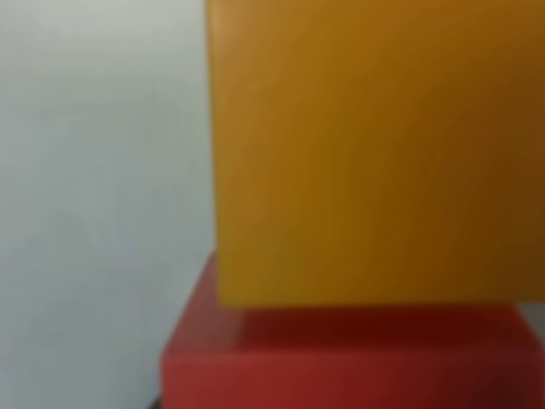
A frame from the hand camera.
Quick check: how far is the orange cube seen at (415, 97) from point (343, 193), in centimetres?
1
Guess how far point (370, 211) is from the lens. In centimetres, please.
8
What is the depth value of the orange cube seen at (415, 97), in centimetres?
8
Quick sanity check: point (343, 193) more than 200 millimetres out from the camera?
no
